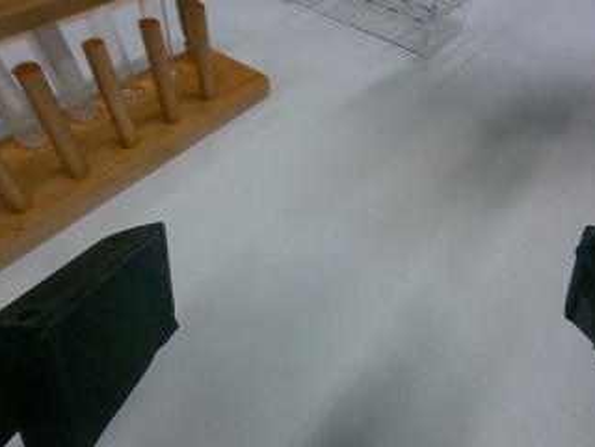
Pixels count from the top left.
Q1. depth from camera for the point at (372, 362)
A1. I'd estimate 169 millimetres.

Q2. Where along the depth axis is the point at (304, 388), counting from the camera?
A2. 162 millimetres from the camera.

Q3. is the camera less than 70 millimetres away from the point at (335, 336)
True or false?
A3. False

